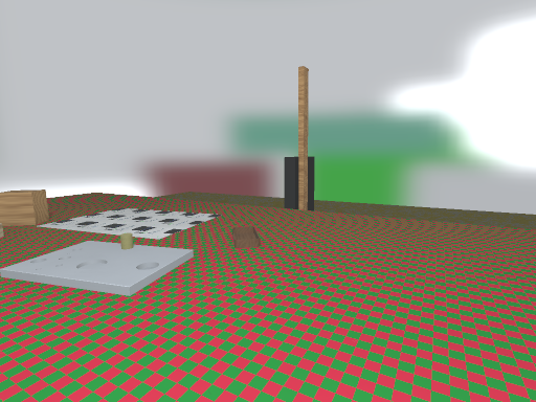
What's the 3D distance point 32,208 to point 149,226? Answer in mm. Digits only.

242

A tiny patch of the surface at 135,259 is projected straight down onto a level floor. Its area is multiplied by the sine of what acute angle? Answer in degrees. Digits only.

89

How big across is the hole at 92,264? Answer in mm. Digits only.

31

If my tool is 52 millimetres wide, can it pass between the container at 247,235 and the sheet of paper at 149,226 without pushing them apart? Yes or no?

Yes.

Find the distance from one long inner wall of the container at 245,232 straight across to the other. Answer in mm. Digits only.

35

